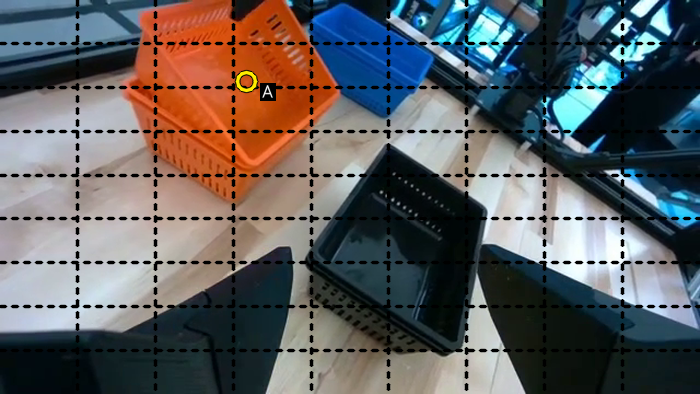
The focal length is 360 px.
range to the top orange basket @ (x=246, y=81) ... 34.8 centimeters
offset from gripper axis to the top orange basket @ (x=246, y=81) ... left 11.6 centimeters, up 4.7 centimeters
